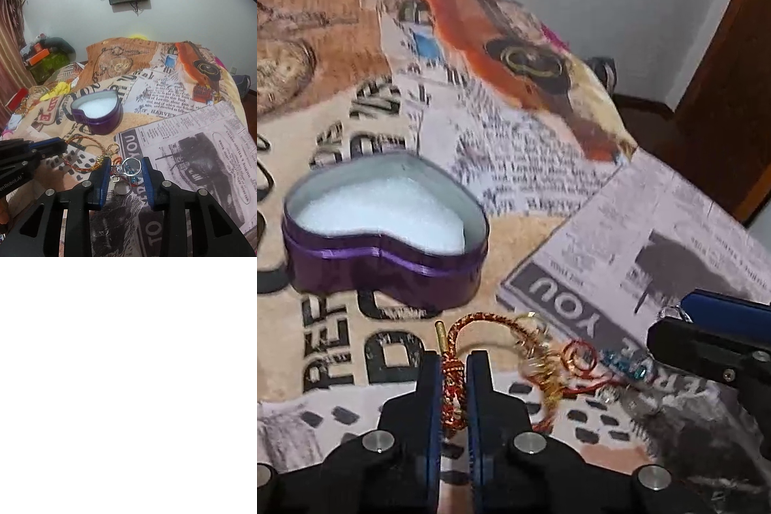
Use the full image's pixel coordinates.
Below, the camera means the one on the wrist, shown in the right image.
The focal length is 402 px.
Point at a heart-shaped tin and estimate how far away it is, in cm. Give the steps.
Pixel: (386, 248)
Edges: (282, 210), (488, 243)
Span in the image = √((488 − 282)² + (243 − 210)²) = 209 px
Actual span ≈ 9.8 cm
Depth = focal length × actual span ÷ span in the image = 402 × 9.8 ÷ 209 = 18.8 cm
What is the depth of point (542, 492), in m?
0.067
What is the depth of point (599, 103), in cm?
62.6
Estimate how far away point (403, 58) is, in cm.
42.8
